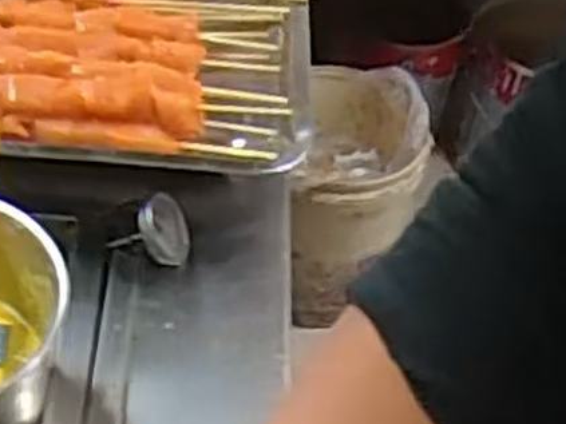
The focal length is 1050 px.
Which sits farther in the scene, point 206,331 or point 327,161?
point 327,161

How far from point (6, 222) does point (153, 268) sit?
5.05 inches

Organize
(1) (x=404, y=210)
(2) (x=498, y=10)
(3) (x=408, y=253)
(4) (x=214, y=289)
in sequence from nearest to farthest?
1. (3) (x=408, y=253)
2. (4) (x=214, y=289)
3. (1) (x=404, y=210)
4. (2) (x=498, y=10)

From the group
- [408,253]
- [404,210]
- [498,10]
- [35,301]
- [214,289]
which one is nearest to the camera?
[408,253]

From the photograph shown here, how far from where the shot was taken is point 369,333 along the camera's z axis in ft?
1.168

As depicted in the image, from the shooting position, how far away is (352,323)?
0.368 m

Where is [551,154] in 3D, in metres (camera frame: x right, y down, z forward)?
(0.086, -0.018, 0.343)

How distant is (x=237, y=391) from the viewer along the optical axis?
0.804m

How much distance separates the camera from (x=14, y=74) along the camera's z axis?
77.1 centimetres

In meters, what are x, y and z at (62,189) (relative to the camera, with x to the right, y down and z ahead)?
(-0.176, -0.018, 0.833)

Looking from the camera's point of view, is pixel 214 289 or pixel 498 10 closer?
pixel 214 289

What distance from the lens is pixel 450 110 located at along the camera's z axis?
7.917 ft

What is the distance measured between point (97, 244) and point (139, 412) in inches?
5.20

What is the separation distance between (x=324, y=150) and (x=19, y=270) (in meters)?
1.433

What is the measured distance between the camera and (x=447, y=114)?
7.928ft

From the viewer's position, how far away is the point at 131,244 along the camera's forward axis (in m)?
0.771

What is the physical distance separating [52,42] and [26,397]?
0.288 m

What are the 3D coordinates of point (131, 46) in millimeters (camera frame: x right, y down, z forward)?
(-118, -130, 820)

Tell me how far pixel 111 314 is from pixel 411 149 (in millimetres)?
1262

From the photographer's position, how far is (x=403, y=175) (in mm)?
1869

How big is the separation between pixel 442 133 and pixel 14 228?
6.028 feet

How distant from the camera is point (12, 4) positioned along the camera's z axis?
32.47 inches
